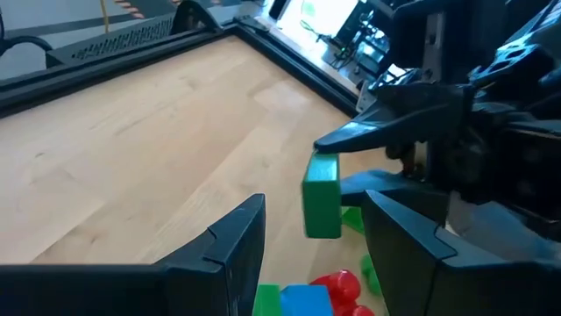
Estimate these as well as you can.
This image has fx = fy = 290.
If the smooth green block at x=320, y=183 and the small blue block at x=304, y=298 were towed in a line straight toward the camera, would the smooth green block at x=320, y=183 be in front?
Answer:
yes
Is it false that the small blue block at x=304, y=298 is closer to the camera than the smooth green block at x=320, y=183?
Answer:
yes
